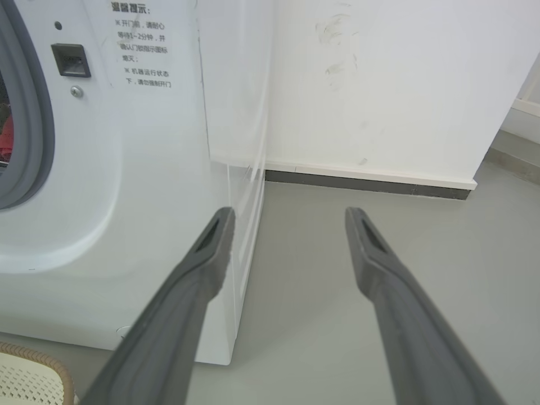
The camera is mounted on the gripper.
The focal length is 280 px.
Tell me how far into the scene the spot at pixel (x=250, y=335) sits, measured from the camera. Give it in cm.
52.9 centimeters.
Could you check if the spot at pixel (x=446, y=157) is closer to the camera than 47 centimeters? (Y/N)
N.
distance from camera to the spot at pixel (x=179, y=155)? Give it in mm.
215 millimeters.
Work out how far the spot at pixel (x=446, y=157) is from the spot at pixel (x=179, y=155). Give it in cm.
85.6 centimeters.
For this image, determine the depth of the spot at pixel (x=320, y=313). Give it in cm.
57.0 centimeters.
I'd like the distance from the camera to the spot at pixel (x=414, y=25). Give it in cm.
62.6 centimeters.
